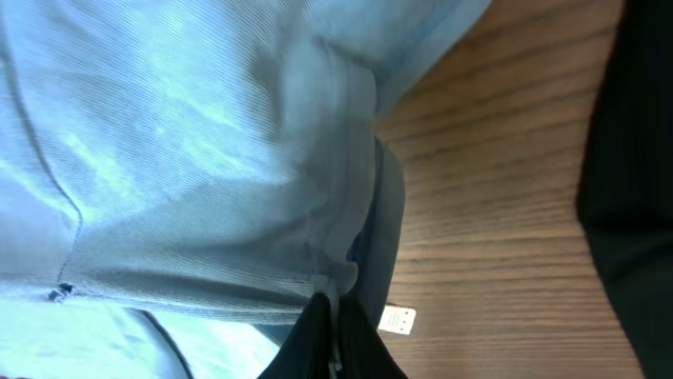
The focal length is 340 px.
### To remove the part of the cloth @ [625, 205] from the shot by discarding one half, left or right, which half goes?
Right

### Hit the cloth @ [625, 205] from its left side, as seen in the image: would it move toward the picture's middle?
No

